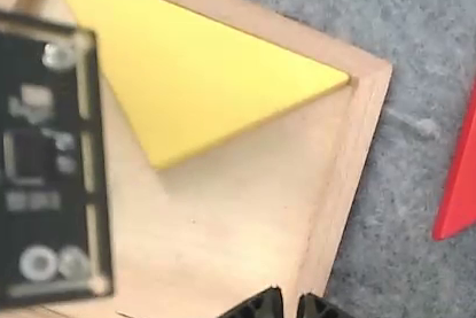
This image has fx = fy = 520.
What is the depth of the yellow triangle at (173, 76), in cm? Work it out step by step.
Actual span ≈ 4.6 cm
Edges: (144, 151), (198, 15)
Span in the image = √((198 - 144)² + (151 - 15)²) = 146 px
Depth = focal length × actual span / span in the image = 520 × 4.6 / 146 = 16.4 cm
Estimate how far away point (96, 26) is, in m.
0.160
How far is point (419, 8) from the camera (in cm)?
18.6
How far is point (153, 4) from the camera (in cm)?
16.3
